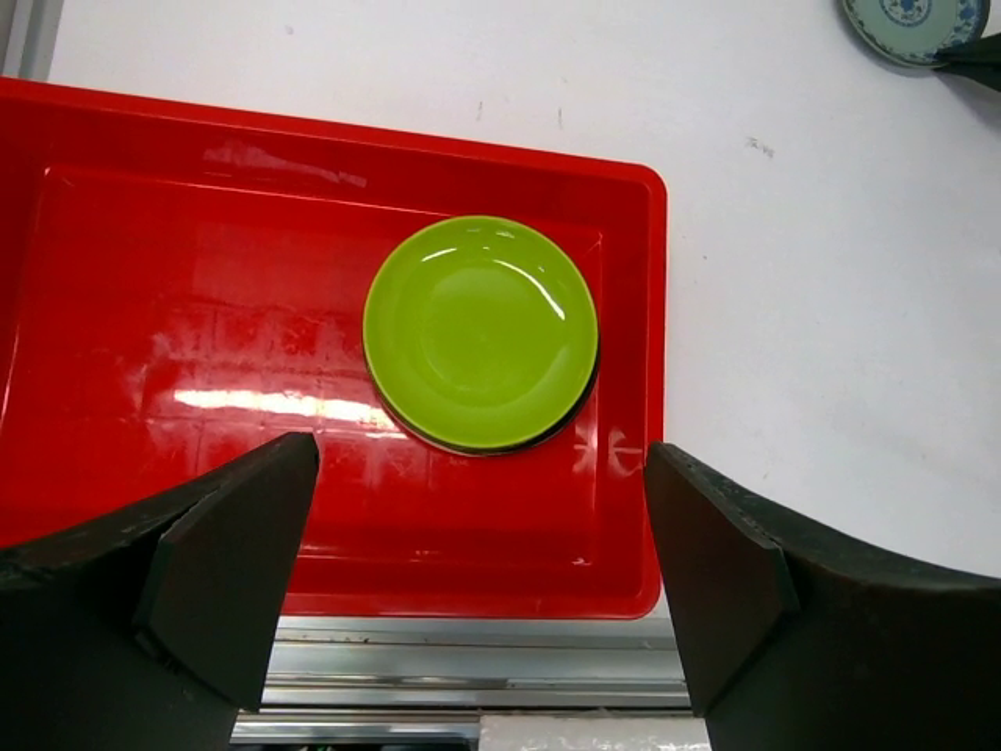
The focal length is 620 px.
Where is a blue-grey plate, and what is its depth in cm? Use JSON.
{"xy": [909, 32], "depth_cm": 54.6}
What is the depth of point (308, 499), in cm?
14.7
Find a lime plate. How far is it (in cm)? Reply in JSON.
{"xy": [480, 319], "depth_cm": 41.3}
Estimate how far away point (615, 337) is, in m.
0.431
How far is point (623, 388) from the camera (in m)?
0.415
